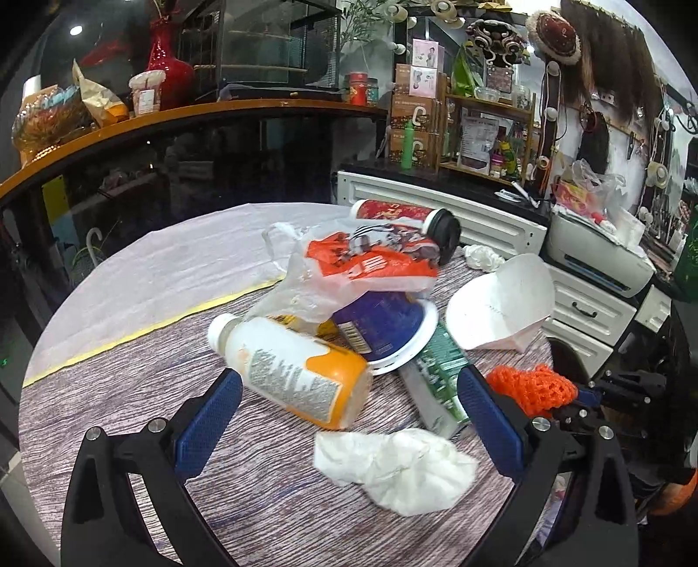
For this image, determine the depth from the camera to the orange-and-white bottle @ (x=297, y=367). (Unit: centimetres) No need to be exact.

Approx. 17 centimetres.

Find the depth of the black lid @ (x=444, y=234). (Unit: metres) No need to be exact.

Approx. 0.35 metres.

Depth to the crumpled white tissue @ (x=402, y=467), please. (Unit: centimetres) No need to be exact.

Approx. 15 centimetres.

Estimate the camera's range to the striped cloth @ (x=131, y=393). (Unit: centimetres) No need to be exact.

Approx. 18 centimetres.

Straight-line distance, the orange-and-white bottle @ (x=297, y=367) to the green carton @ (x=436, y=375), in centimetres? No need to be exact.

Approx. 10 centimetres.

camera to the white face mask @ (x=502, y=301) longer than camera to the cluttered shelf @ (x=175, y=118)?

No.

